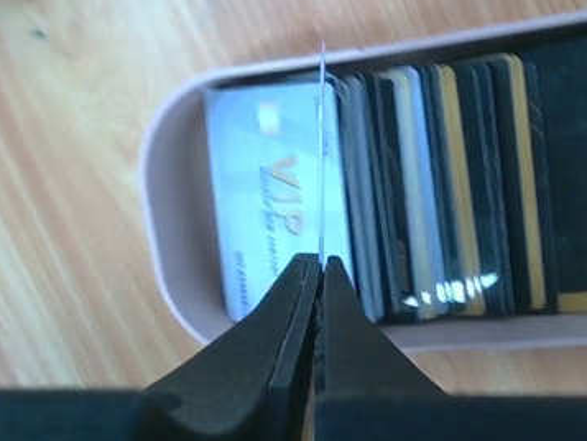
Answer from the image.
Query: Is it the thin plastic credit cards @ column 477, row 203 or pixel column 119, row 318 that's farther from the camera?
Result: pixel column 119, row 318
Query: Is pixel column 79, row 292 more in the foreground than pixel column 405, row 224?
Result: nope
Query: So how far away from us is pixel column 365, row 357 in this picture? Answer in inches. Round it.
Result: approx. 4 in
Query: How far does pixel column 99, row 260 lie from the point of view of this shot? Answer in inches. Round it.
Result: approx. 12 in
